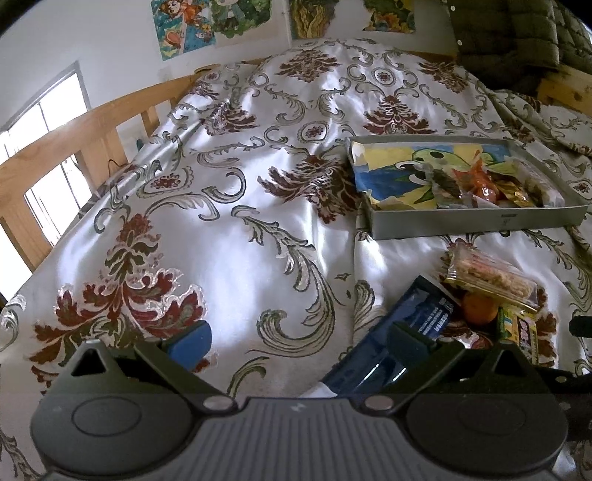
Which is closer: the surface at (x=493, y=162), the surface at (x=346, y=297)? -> surface at (x=346, y=297)
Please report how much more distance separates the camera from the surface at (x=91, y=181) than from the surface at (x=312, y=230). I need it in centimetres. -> 9.4
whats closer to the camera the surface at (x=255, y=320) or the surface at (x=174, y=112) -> surface at (x=255, y=320)
